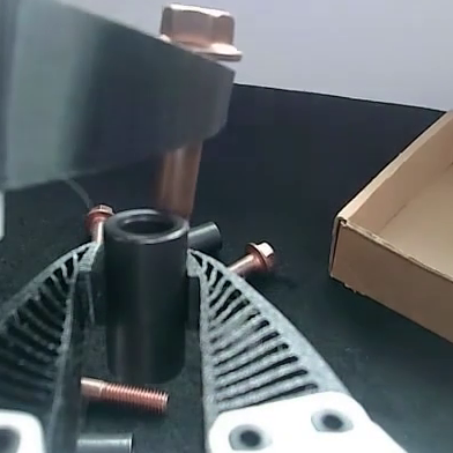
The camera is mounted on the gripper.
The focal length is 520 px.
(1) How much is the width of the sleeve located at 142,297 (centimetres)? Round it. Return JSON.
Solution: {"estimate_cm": 2}
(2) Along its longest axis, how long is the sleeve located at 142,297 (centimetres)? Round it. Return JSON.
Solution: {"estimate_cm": 4}
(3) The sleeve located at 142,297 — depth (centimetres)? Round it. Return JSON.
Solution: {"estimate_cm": 12}
